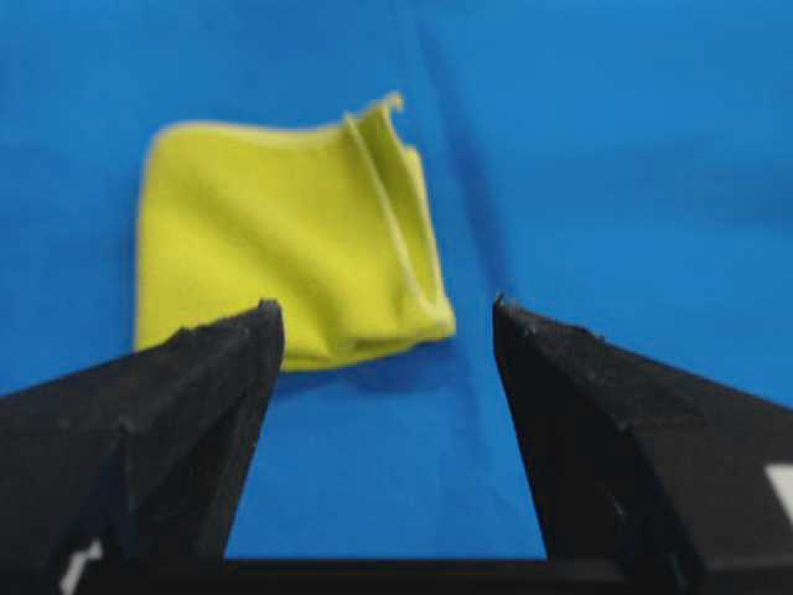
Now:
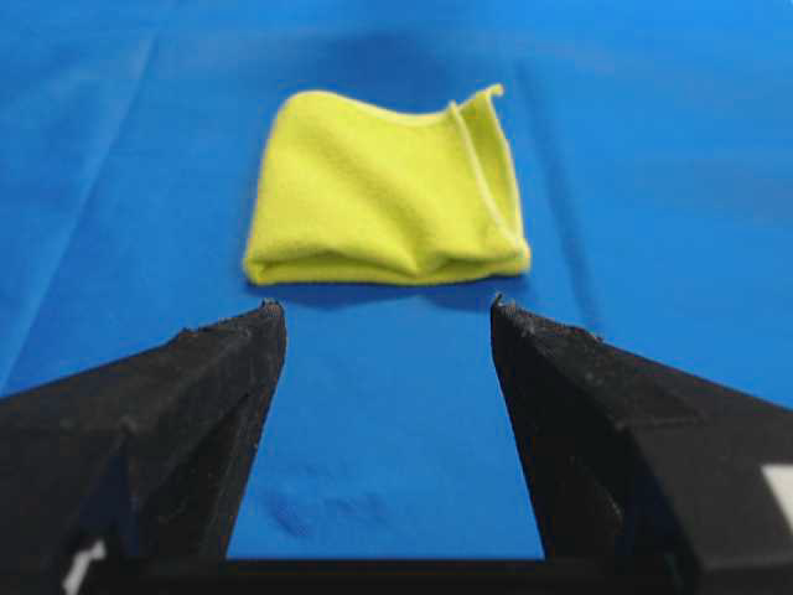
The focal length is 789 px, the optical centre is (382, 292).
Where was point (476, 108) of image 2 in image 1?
[375, 126]
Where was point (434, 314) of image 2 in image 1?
[357, 404]
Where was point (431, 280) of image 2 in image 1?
[349, 361]
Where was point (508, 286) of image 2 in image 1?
[437, 352]
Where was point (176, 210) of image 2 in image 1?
[52, 301]
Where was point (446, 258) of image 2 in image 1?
[361, 340]
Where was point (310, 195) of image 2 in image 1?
[198, 276]
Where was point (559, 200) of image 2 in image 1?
[482, 221]
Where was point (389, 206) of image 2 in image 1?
[290, 276]
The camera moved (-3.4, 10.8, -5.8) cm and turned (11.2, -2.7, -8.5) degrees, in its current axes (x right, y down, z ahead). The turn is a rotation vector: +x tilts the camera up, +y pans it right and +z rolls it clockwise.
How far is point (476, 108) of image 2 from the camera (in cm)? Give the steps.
Match in image 1: (375, 126)
Lens distortion: small
Without the rotation = (375, 126) rotated by (-11.2, 2.7, 8.5) degrees = (425, 285)
Parallax in y = 285 − 108 = 177 px
Pixels from centre = 285 − 292 = -7 px
Depth = (focal length × move down − pixels from centre × move ahead) ÷ parallax = (789 × 10.8 − (-7) × (-5.8)) ÷ 177 = (8521.2 − 40.6) ÷ 177 = 8480.6 ÷ 177 = 47.9 cm
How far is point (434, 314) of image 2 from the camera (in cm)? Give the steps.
Match in image 1: (357, 404)
Lens distortion: small
Without the rotation = (357, 404) rotated by (-11.2, 2.7, 8.5) degrees = (365, 565)
Parallax in y = 565 − 314 = 251 px
Pixels from centre = 565 − 292 = 273 px
Depth = (focal length × move down − pixels from centre × move ahead) ÷ parallax = (789 × 10.8 − 273 × (-5.8)) ÷ 251 = (8521.2 − (-1583.4)) ÷ 251 = 10104.6 ÷ 251 = 40.3 cm
